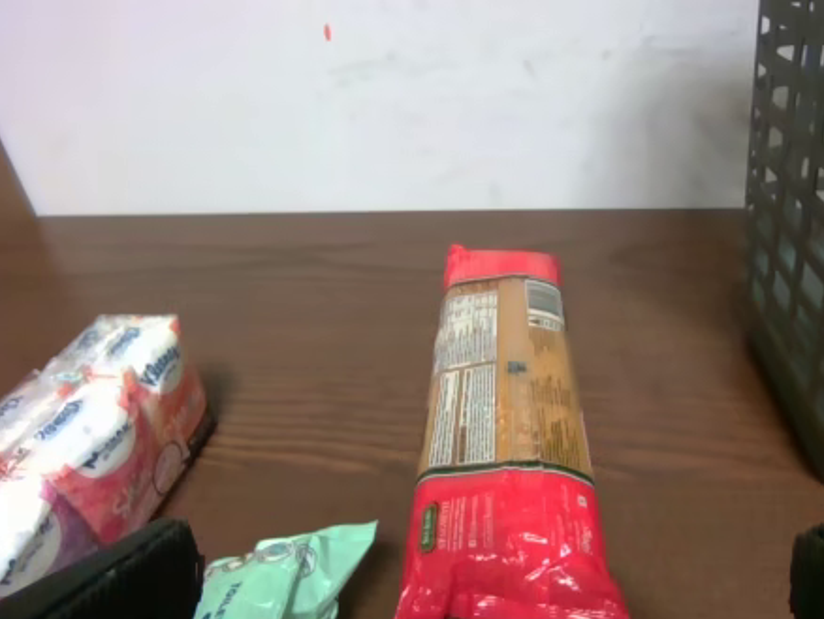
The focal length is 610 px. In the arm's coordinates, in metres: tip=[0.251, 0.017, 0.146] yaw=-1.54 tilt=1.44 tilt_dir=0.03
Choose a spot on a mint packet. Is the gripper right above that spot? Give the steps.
Mint packet: pixel (273, 593)
Going straight down, the gripper lands: below the picture
Gap right in the picture ≈ -0.082 m
Gap up in the picture ≈ 0.070 m
Picture right, in the arm's axes = (cos(yaw), sin(yaw)) = (cos(-1.54), sin(-1.54)) = (0.031, -1.000)
Picture up, in the arm's axes = (-sin(yaw), cos(yaw)) = (1.000, 0.031)
Move = gap right × picture right + gap up × picture up = -0.082 × (0.031, -1.000) + 0.070 × (1.000, 0.031) = (0.067, 0.084) m
Goal = tip + move = (0.251, 0.017) + (0.067, 0.084) = (0.318, 0.101) m
Distance to move = √(0.067² + 0.084²) = 0.107 m
Lined up (within 0.02 m)? 0.107 ≥ 0.02, so no
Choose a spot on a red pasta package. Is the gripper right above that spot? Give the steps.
Red pasta package: pixel (507, 452)
Going straight down, the gripper lands: below the picture
Gap right in the picture ≈ 0.003 m
Gap up in the picture ≈ 0.152 m
Picture right, in the arm's axes = (cos(yaw), sin(yaw)) = (cos(-1.54), sin(-1.54)) = (0.031, -1.000)
Picture up, in the arm's axes = (-sin(yaw), cos(yaw)) = (1.000, 0.031)
Move = gap right × picture right + gap up × picture up = 0.003 × (0.031, -1.000) + 0.152 × (1.000, 0.031) = (0.152, 0.002) m
Goal = tip + move = (0.251, 0.017) + (0.152, 0.002) = (0.403, 0.019) m
Distance to move = √(0.152² + 0.002²) = 0.152 m
Lined up (within 0.02 m)? 0.152 ≥ 0.02, so no
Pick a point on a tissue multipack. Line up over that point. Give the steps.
Tissue multipack: pixel (59, 452)
Going straight down, the gripper lands: below the picture
Gap right in the picture ≈ -0.184 m
Gap up in the picture ≈ 0.123 m
Picture right, in the arm's axes = (cos(yaw), sin(yaw)) = (cos(-1.54), sin(-1.54)) = (0.031, -1.000)
Picture up, in the arm's axes = (-sin(yaw), cos(yaw)) = (1.000, 0.031)
Move = gap right × picture right + gap up × picture up = -0.184 × (0.031, -1.000) + 0.123 × (1.000, 0.031) = (0.117, 0.188) m
Goal = tip + move = (0.251, 0.017) + (0.117, 0.188) = (0.368, 0.205) m
Distance to move = √(0.117² + 0.188²) = 0.221 m
Lined up before the move (within 0.02 m)? 0.221 ≥ 0.02, so no
